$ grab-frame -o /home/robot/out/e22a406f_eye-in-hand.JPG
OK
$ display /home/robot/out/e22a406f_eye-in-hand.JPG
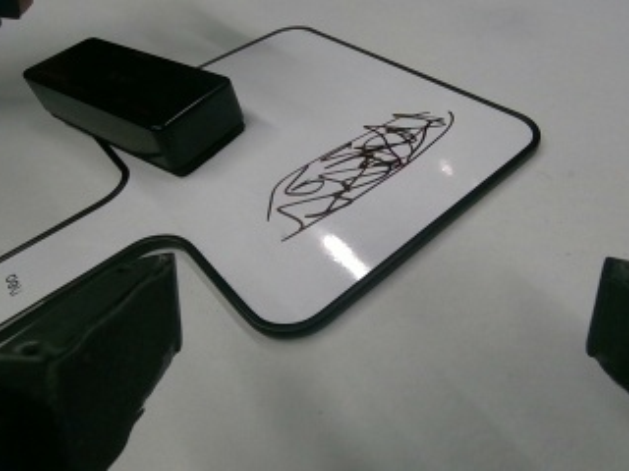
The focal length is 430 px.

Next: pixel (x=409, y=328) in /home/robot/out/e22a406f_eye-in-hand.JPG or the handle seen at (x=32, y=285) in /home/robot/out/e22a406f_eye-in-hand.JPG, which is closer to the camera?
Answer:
Pixel (x=409, y=328) in /home/robot/out/e22a406f_eye-in-hand.JPG.
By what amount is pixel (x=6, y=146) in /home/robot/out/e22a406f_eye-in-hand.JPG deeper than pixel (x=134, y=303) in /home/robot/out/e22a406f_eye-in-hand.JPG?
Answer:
About 19.3 centimetres.
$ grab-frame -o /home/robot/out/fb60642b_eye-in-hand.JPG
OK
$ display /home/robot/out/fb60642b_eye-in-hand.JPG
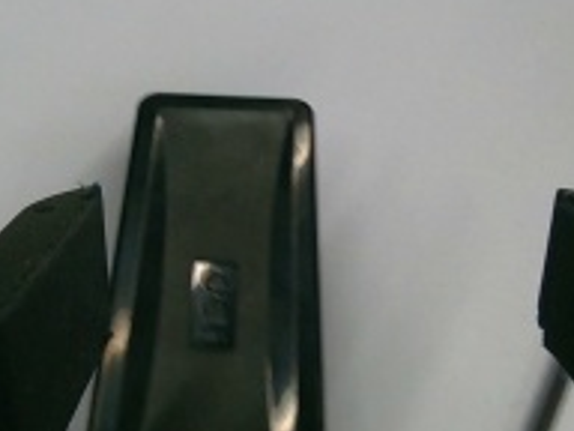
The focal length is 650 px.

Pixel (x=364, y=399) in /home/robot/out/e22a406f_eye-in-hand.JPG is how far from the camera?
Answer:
About 13.1 centimetres.
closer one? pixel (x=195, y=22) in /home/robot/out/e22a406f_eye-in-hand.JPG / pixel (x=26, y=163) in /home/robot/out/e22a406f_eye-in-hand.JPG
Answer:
Pixel (x=26, y=163) in /home/robot/out/e22a406f_eye-in-hand.JPG.
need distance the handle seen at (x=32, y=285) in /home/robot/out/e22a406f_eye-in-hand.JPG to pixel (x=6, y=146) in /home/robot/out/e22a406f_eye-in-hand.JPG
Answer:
About 12.6 centimetres.
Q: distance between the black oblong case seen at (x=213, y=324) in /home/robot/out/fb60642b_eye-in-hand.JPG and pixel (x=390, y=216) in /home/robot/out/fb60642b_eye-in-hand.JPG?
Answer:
About 7.6 centimetres.
